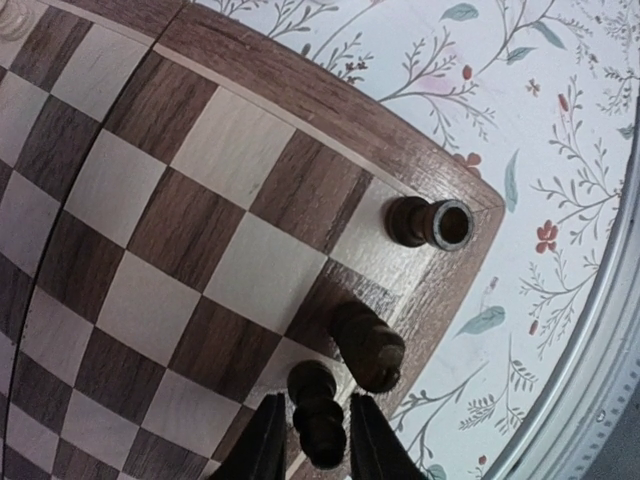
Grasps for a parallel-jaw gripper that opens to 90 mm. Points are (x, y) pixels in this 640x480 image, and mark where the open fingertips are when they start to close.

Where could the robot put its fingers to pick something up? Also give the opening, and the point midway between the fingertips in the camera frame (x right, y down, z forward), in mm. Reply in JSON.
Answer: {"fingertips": [[409, 270], [421, 177]], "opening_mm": 30, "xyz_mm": [31, -4, 106]}

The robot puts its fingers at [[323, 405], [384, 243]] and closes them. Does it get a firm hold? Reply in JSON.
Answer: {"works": true}

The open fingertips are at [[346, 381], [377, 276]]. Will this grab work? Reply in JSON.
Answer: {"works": true}

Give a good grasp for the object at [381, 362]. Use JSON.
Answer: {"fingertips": [[263, 339], [437, 323]]}

